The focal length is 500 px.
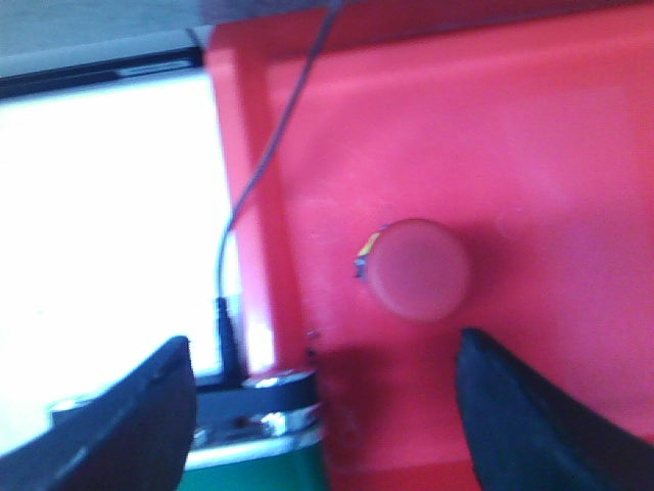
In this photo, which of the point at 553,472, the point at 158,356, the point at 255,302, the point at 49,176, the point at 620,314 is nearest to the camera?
the point at 553,472

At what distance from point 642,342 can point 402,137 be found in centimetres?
15.3

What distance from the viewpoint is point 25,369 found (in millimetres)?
259

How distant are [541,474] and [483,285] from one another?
18.2 cm

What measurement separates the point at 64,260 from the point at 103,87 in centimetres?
9.6

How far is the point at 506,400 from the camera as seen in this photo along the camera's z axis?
89 mm

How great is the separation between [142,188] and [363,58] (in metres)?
0.137

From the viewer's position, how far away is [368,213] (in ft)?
0.855

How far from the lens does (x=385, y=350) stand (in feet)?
0.819

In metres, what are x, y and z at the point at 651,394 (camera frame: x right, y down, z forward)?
(0.156, 0.076, 0.240)

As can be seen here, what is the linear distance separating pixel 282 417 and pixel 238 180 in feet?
0.354

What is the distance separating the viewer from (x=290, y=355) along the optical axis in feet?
0.754

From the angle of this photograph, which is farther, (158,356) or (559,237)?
(559,237)

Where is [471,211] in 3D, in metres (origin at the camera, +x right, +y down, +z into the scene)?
(0.076, -0.012, 0.258)

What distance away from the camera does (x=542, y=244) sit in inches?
10.01

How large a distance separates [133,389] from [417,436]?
7.37 inches

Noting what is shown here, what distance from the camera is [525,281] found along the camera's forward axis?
252mm

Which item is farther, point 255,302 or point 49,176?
point 49,176

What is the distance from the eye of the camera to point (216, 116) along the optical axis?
240 mm

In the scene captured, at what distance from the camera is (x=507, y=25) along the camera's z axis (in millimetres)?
266

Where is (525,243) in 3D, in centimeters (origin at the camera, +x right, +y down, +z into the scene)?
(10.2, 0.5, 25.5)

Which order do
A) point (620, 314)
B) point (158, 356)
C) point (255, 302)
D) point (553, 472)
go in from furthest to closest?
point (620, 314)
point (255, 302)
point (158, 356)
point (553, 472)

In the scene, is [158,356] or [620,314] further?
[620,314]
